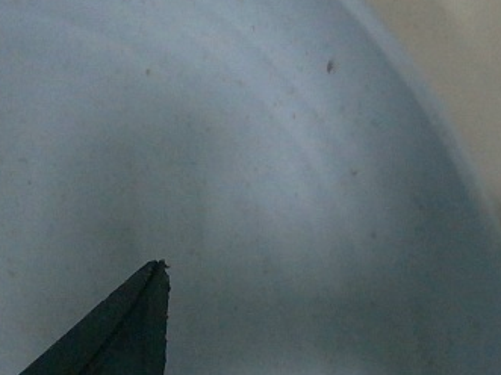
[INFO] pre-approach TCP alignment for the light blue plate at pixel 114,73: Left 5 cm and up 2 cm
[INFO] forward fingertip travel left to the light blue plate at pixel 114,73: 3 cm
